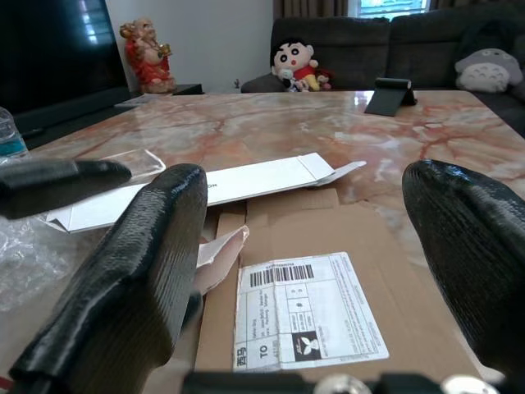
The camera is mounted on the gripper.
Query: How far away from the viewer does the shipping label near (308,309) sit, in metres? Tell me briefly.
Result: The estimated depth of the shipping label near (308,309) from the camera is 0.230 m.
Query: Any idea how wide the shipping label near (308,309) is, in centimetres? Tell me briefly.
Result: For the shipping label near (308,309), the width is 9.1 cm.
